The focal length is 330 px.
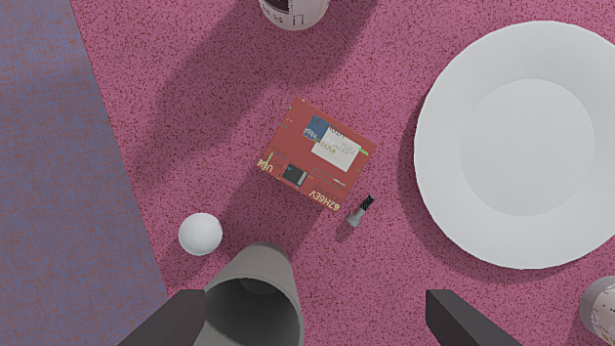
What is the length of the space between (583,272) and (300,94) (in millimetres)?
350

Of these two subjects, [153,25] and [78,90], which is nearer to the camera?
[153,25]

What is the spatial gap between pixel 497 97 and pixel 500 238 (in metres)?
0.141

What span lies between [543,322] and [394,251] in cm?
17.9

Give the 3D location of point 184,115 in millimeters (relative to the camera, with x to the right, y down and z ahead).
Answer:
(-121, -56, 326)

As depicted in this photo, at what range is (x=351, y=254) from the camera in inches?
13.49

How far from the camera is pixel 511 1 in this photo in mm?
323

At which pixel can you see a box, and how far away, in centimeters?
(316, 154), 26.8 centimeters

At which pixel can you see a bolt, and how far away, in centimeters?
[359,212], 32.6 centimeters

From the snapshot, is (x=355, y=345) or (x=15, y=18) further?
(x=15, y=18)

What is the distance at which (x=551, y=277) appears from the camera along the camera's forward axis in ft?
1.149

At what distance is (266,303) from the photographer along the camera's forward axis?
32.4 centimetres

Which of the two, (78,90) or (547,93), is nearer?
(547,93)

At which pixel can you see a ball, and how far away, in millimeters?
[200, 234], 298 millimeters

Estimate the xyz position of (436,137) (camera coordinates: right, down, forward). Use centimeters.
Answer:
(12.5, -3.5, 32.2)

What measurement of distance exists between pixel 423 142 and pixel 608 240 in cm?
23.0

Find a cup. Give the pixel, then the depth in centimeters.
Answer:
[253,303], 32.4 centimeters

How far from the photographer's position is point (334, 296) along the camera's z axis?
0.346 m

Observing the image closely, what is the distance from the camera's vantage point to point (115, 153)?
3.436ft

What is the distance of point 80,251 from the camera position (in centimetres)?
107.3

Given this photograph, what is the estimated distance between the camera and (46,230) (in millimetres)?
1064

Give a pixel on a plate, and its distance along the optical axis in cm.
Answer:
[525,146], 33.3 cm
